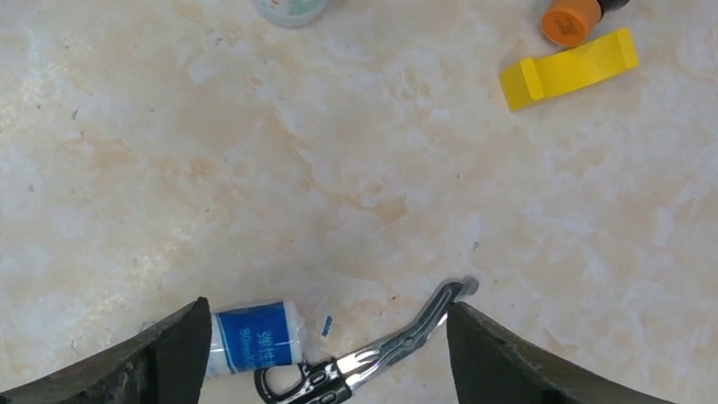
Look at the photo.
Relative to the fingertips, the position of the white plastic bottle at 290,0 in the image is higher.
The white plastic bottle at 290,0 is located 17.8 cm from the end effector's fingertips.
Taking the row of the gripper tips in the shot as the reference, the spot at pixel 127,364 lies below it.
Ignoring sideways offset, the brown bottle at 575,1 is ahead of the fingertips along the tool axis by 19.7 cm.
